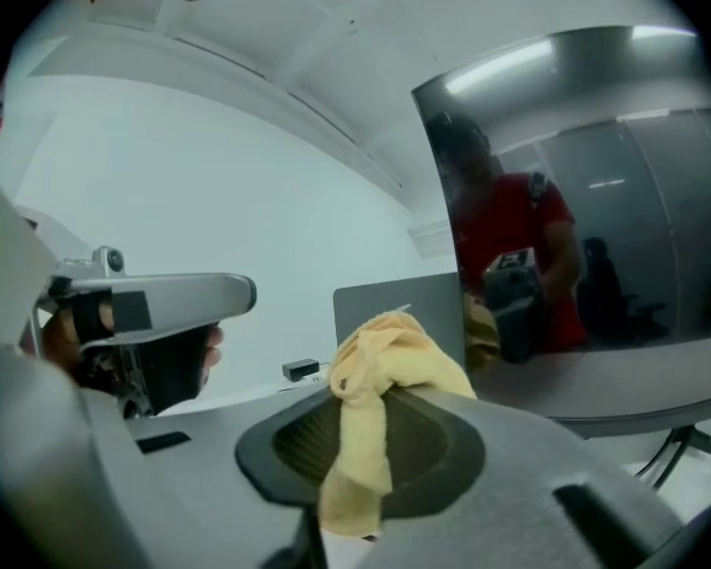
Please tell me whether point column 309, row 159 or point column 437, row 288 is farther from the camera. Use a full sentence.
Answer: Between point column 309, row 159 and point column 437, row 288, the more distant from the lens is point column 309, row 159.
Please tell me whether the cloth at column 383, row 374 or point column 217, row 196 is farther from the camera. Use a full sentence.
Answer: Between the cloth at column 383, row 374 and point column 217, row 196, the more distant from the lens is point column 217, row 196.
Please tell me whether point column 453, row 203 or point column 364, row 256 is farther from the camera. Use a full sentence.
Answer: Between point column 453, row 203 and point column 364, row 256, the more distant from the lens is point column 364, row 256.
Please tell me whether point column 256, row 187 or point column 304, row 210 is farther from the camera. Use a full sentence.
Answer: Between point column 256, row 187 and point column 304, row 210, the more distant from the lens is point column 304, row 210.
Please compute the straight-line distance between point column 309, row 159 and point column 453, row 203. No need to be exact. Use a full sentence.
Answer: The estimated distance from point column 453, row 203 to point column 309, row 159 is 188 cm.
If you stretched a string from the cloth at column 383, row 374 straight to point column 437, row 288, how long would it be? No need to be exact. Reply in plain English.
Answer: Straight-line distance, the cloth at column 383, row 374 to point column 437, row 288: 26 cm.
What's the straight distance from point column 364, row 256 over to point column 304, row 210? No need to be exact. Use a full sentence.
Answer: The 3D distance between point column 364, row 256 and point column 304, row 210 comes to 78 cm.
